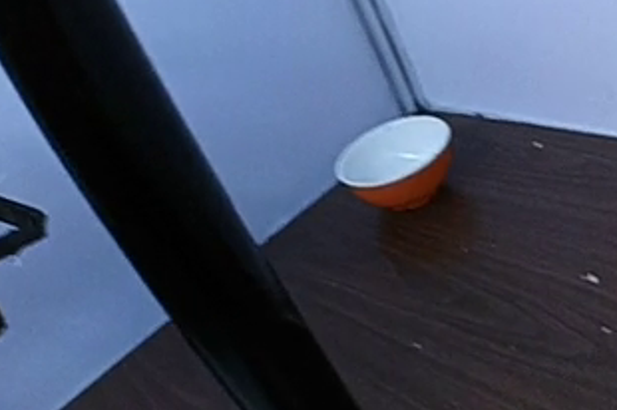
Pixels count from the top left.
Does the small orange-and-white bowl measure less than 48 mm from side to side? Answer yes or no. no
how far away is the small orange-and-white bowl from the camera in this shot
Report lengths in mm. 615 mm
